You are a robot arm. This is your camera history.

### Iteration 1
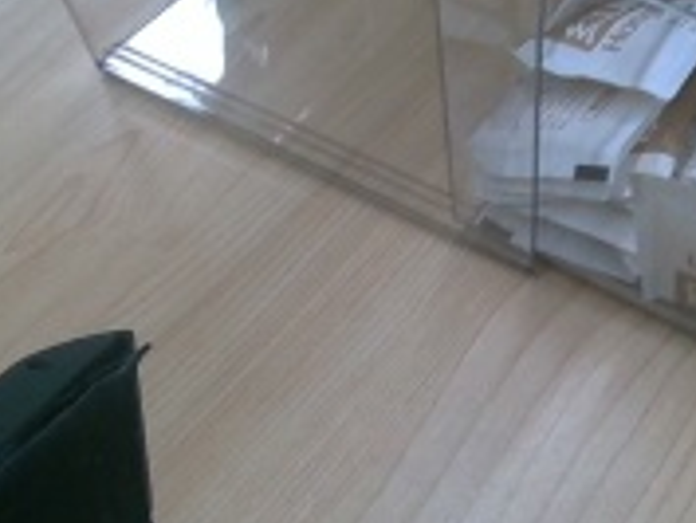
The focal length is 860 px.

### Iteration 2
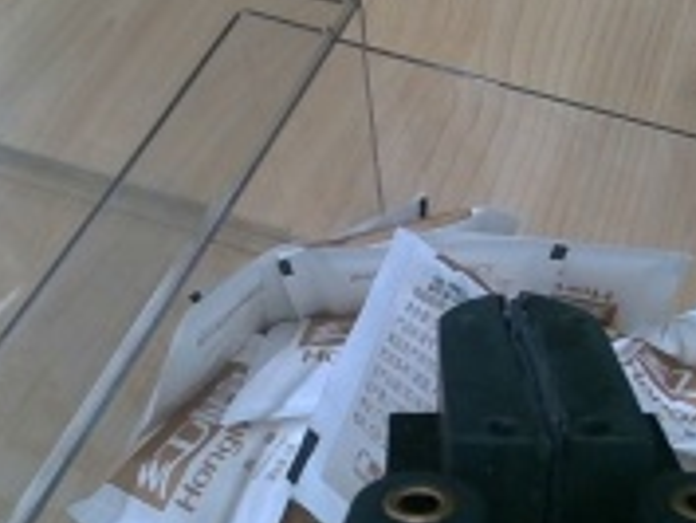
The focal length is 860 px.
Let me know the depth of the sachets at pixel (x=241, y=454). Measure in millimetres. 192 mm
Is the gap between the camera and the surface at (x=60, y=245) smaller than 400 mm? yep
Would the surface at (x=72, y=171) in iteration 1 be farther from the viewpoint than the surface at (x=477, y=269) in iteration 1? yep
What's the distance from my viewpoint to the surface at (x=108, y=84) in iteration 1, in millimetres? 327 mm
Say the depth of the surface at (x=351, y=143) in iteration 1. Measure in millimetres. 285 mm
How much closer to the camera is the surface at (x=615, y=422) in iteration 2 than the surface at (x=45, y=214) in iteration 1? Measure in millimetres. 213 mm
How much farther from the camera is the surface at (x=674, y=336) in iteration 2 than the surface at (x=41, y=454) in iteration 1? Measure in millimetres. 116 mm
